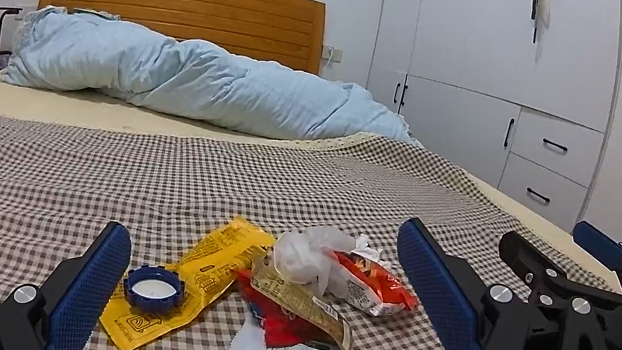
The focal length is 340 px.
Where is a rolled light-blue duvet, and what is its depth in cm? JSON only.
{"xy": [186, 81], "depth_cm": 91.0}
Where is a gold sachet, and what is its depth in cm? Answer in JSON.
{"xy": [305, 304], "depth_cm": 27.1}
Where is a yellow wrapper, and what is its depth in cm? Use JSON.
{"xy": [191, 287], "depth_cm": 27.4}
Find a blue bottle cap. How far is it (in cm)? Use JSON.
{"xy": [153, 288], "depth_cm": 25.2}
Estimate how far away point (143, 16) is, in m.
1.768
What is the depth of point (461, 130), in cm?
142.6
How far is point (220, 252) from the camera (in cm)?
34.1
